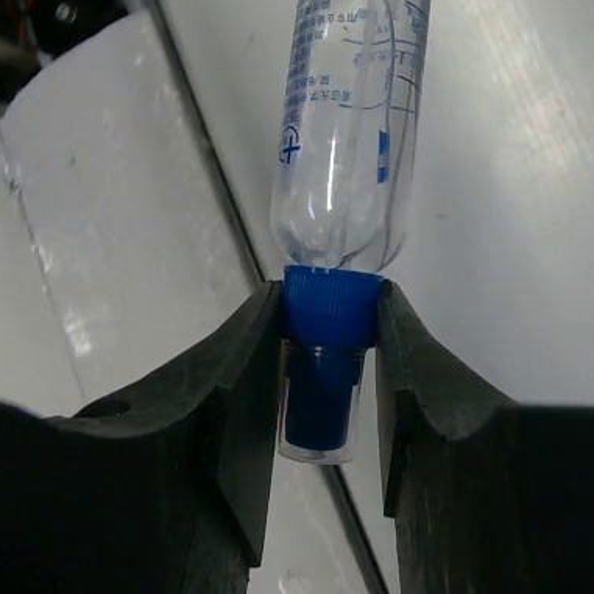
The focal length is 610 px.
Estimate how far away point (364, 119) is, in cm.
13.0
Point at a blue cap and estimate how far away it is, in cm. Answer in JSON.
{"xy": [331, 304], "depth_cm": 12.6}
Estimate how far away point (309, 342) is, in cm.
12.6
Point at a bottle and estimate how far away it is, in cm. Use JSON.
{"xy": [359, 47], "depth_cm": 13.1}
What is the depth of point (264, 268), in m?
0.370
